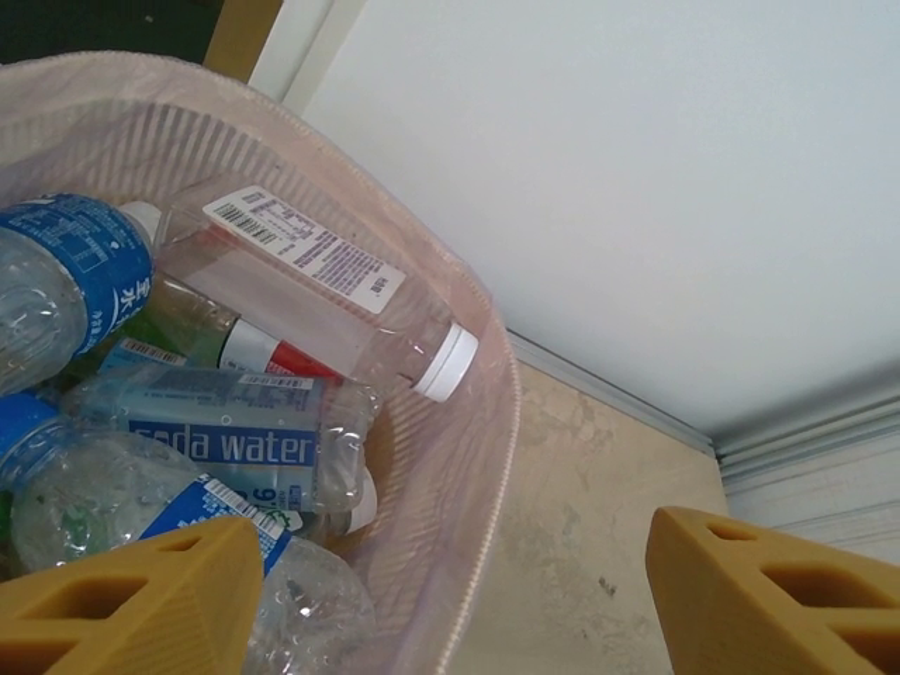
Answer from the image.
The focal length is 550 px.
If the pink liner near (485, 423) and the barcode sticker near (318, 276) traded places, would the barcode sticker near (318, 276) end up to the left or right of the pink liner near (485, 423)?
Right
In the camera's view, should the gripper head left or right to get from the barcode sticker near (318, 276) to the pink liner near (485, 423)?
Right
